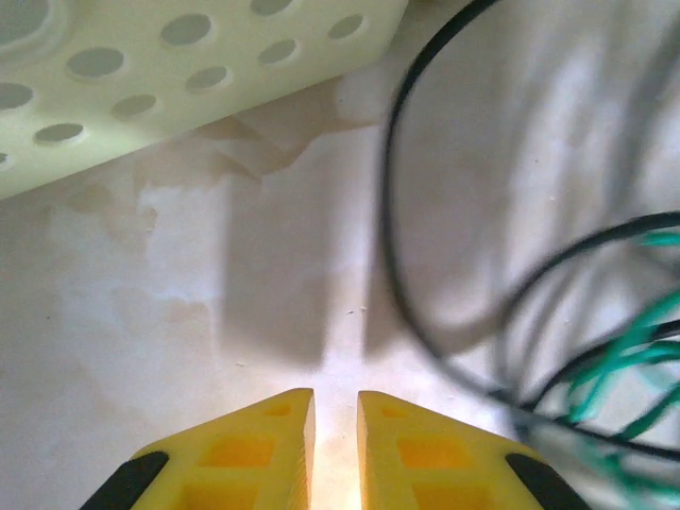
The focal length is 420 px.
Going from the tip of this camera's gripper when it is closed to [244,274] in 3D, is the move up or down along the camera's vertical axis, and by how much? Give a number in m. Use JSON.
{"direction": "up", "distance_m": 0.030}

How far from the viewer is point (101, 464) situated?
96 mm

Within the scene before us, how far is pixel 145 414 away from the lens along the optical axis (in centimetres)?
9.8

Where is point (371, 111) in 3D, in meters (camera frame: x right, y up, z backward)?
(0.010, 0.038, -0.109)

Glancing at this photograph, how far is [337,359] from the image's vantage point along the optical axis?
0.102 metres

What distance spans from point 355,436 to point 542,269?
0.211ft

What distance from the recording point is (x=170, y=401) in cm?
9.8

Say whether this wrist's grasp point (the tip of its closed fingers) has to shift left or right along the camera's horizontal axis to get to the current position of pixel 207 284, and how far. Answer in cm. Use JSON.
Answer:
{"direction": "left", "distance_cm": 3.1}

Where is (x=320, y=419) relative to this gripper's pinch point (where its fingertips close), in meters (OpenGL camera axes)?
(-0.004, -0.005, -0.007)

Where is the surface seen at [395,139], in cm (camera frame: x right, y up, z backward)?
(1.6, 3.1, -10.9)

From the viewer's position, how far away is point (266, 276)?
10.3 centimetres

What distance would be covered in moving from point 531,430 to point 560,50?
10.3 centimetres

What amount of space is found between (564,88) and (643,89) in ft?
0.077

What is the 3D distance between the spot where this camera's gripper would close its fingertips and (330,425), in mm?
9

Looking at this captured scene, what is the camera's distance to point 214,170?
104 mm

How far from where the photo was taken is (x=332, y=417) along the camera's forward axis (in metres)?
0.101

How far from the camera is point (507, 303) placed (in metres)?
0.107

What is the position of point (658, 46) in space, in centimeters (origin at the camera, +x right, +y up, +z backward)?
(9.3, 6.0, -11.8)

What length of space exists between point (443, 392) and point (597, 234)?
0.195 ft

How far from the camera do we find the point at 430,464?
2.84 inches

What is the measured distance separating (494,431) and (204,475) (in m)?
0.075

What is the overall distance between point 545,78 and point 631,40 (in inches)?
1.14
